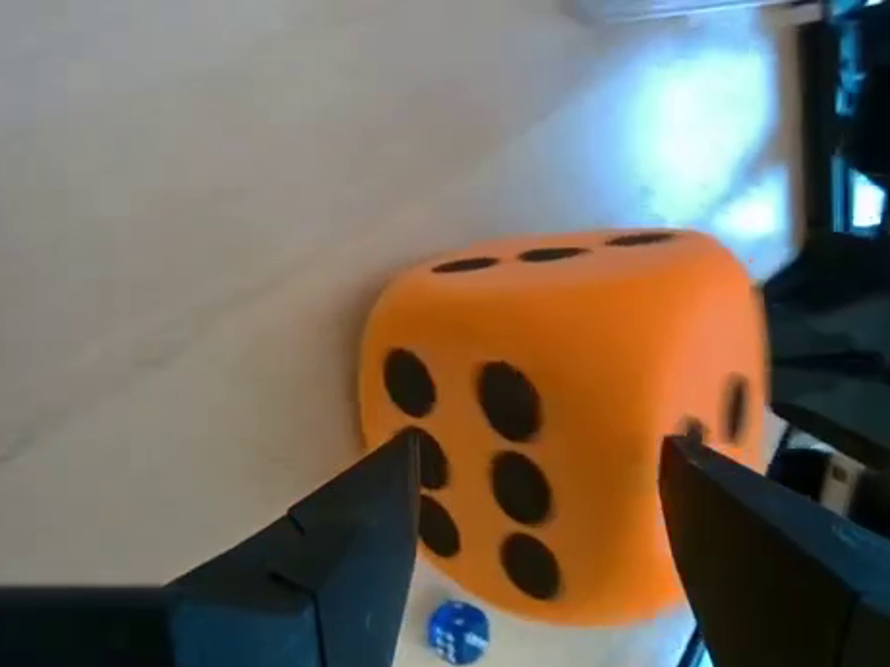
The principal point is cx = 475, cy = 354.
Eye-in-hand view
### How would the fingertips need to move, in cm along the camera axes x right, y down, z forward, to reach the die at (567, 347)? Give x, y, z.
(0.9, -2.0, 2.0)

